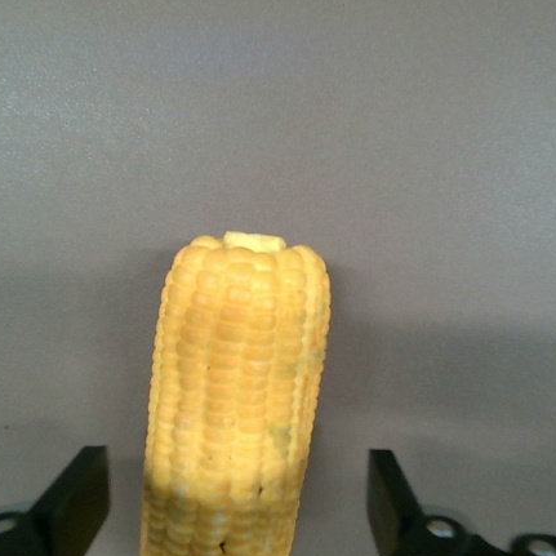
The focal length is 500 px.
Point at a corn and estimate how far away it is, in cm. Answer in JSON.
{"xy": [244, 301], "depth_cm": 13.4}
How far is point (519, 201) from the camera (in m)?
0.172
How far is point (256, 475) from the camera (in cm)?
13.8
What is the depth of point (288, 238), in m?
0.172
